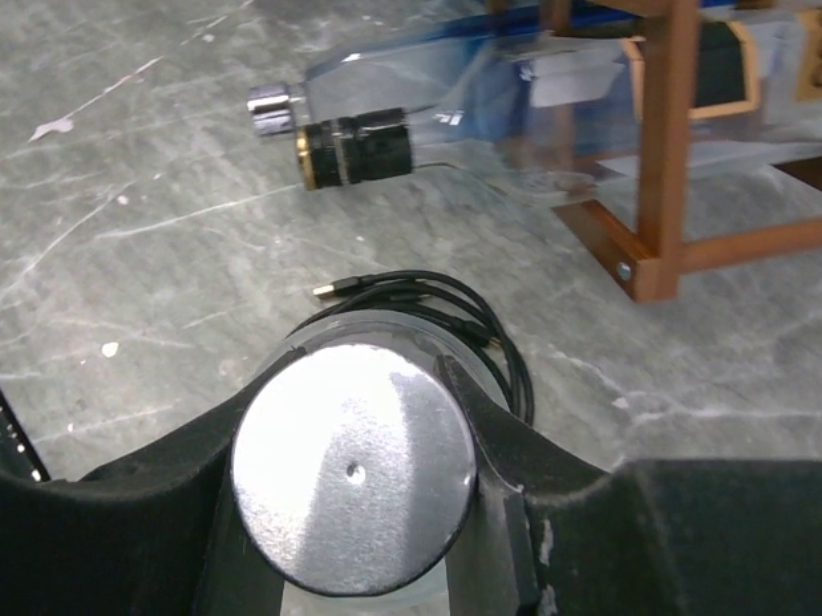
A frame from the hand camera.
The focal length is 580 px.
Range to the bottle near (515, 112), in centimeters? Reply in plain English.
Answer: Along the camera's viewing axis, the bottle near (515, 112) is 23.1 centimeters out.
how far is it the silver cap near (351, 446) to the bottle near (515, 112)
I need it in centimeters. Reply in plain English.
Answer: The silver cap near (351, 446) and the bottle near (515, 112) sit about 18.7 centimeters from each other.
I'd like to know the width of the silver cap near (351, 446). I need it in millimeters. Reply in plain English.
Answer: Edge to edge, the silver cap near (351, 446) spans 34 millimeters.
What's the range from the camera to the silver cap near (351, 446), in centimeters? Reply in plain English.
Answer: From where the picture was taken, the silver cap near (351, 446) is about 7.9 centimeters away.
